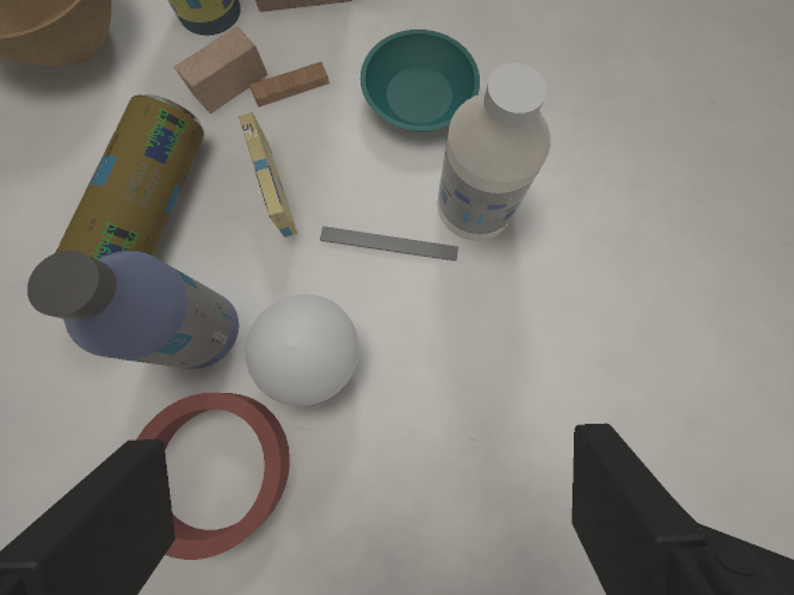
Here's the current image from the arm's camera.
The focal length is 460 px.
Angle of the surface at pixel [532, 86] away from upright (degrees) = 90
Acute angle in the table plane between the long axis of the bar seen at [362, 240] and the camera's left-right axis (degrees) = 9
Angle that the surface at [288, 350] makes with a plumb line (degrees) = 82
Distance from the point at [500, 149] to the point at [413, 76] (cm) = 18.8
